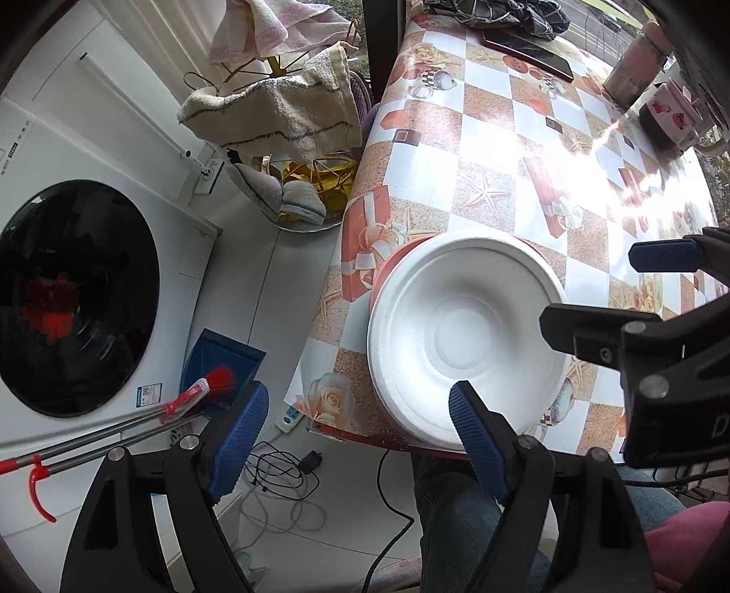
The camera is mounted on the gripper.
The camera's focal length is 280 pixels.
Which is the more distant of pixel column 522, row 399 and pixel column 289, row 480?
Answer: Pixel column 289, row 480.
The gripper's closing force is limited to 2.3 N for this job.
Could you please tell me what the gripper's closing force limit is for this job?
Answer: 2.3 N
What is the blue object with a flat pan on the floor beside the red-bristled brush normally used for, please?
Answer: It is a dustpan, used for collecting swept-up dirt.
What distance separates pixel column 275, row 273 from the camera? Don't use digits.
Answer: Eighty-one centimetres.
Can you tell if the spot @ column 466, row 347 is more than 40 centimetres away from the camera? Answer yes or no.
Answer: No.
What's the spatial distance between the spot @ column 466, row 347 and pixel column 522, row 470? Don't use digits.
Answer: Fourteen centimetres.
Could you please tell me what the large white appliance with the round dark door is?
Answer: A front-loading washing machine.
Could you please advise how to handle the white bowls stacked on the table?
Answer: Grip them gently by the rim so that they aren't crushed or bent.
